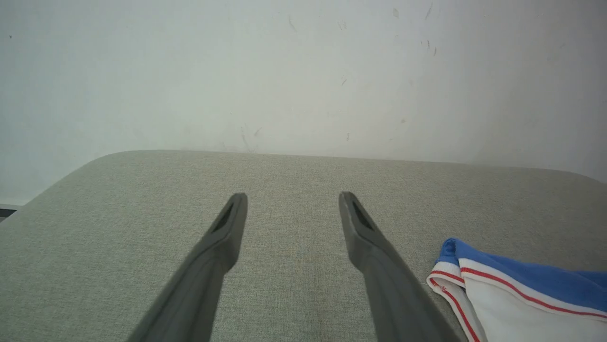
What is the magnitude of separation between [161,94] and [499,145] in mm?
856

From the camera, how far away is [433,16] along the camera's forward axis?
0.439 metres

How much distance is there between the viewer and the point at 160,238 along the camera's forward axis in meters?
0.259

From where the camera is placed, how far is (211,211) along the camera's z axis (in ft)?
0.978

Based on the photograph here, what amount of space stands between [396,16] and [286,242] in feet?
1.512

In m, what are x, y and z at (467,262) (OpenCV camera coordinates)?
(0.155, 0.091, 0.213)

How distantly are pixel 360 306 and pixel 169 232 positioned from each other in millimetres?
219

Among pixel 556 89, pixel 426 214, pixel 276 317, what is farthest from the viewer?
pixel 556 89

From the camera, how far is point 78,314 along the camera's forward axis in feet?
0.617

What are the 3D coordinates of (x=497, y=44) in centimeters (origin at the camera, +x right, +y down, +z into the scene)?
(40.3, -24.8, 46.1)

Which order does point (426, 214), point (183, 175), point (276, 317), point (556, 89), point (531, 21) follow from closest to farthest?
point (276, 317) → point (426, 214) → point (183, 175) → point (531, 21) → point (556, 89)

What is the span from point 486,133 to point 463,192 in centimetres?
32.5

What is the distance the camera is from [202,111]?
0.577 metres

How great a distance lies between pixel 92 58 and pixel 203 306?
69.2cm

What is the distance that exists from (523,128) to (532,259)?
0.476 meters

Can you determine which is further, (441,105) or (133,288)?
(441,105)

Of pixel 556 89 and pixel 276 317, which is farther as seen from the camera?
pixel 556 89

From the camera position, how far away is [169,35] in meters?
0.478

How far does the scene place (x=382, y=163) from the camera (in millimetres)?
440

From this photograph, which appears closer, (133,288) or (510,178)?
(133,288)

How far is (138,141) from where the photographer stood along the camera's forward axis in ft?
2.051

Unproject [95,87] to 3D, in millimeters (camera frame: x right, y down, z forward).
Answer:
(-498, -187, 546)

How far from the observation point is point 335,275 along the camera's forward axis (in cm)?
22.5
